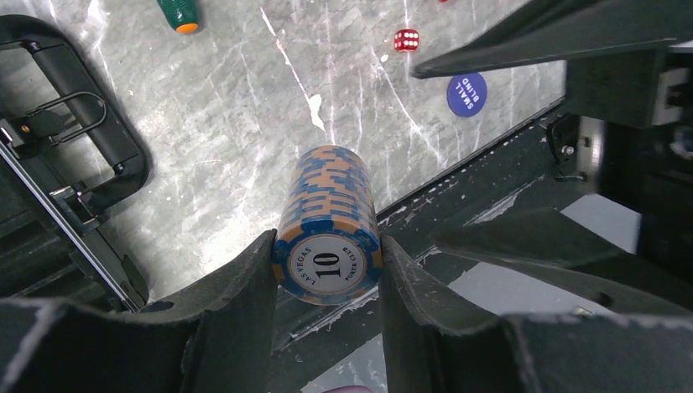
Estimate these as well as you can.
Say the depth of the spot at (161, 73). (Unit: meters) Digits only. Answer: 0.290
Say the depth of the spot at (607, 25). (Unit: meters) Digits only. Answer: 0.120
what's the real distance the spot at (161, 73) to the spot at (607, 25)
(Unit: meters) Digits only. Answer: 0.294
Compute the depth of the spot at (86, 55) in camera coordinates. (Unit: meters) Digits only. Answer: 0.272
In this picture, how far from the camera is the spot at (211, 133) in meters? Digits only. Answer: 0.312
